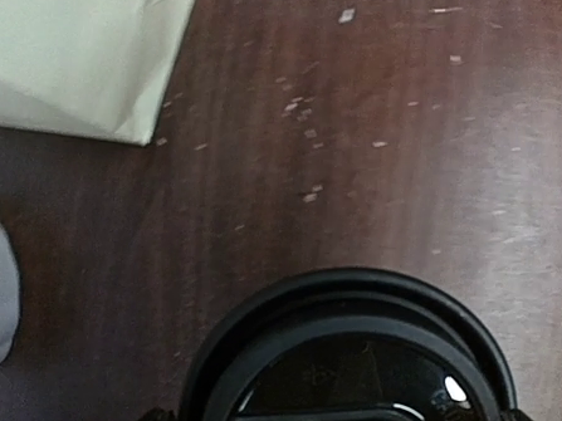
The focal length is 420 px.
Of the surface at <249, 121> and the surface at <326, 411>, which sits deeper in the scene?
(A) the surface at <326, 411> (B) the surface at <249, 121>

(B)

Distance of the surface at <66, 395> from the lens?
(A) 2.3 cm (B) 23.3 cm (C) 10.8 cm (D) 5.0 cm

(B)

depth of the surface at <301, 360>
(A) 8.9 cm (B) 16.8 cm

(A)

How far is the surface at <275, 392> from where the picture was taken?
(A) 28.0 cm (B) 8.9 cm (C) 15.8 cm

(B)

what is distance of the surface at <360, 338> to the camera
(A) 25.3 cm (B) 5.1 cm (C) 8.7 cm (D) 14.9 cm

(C)

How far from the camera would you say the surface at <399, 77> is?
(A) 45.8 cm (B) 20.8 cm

(B)

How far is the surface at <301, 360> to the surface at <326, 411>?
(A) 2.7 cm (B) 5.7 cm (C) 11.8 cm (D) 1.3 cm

(D)

